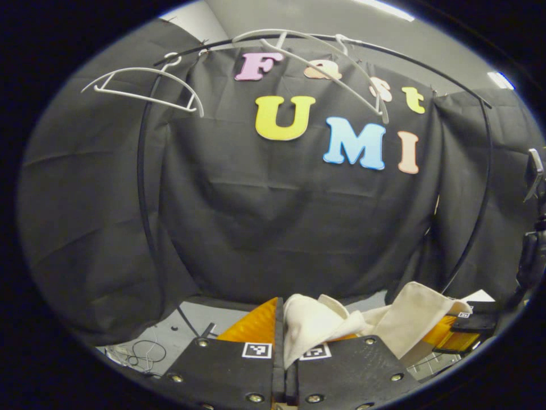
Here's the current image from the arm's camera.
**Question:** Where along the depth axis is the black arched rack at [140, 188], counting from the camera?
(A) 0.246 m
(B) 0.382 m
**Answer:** (B)

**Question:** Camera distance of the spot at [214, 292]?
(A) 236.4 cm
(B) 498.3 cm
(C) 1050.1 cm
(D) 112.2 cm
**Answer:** (D)

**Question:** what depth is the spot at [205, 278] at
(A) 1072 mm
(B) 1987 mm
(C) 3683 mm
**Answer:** (A)

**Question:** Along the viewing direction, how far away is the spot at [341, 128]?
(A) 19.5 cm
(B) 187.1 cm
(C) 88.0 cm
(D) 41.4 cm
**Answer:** (C)

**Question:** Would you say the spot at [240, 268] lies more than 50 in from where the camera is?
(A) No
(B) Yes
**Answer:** (A)

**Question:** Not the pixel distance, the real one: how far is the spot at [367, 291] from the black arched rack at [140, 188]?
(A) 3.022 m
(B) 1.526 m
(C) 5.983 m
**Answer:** (B)

